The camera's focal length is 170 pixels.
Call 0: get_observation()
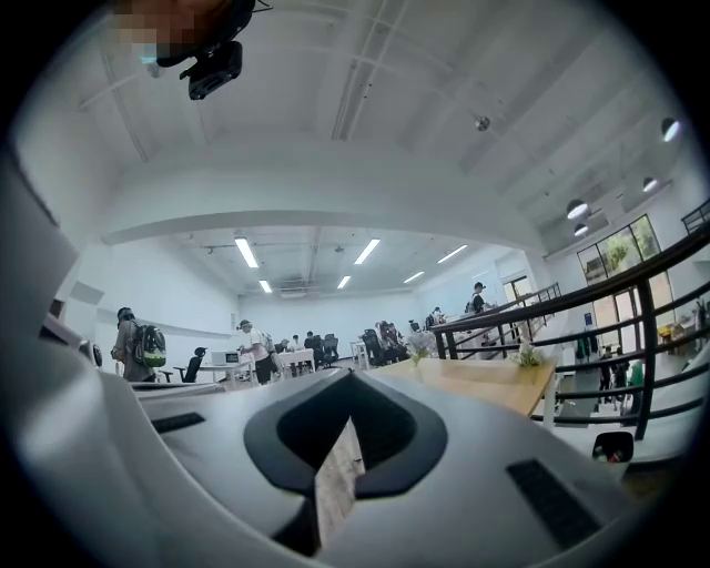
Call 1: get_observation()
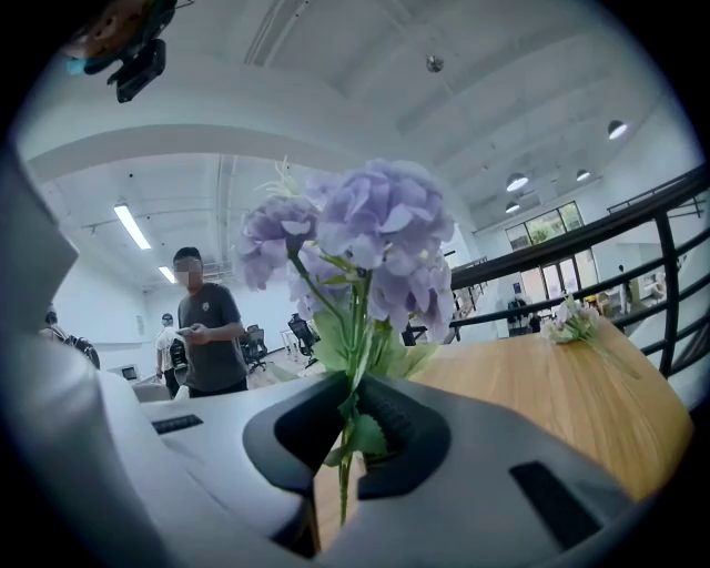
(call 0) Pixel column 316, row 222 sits 4.7 ft from the camera.
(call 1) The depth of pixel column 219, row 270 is 13.5 ft.
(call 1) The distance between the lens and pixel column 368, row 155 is 4.4 ft.
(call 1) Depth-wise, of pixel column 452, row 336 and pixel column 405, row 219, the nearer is pixel column 405, row 219.
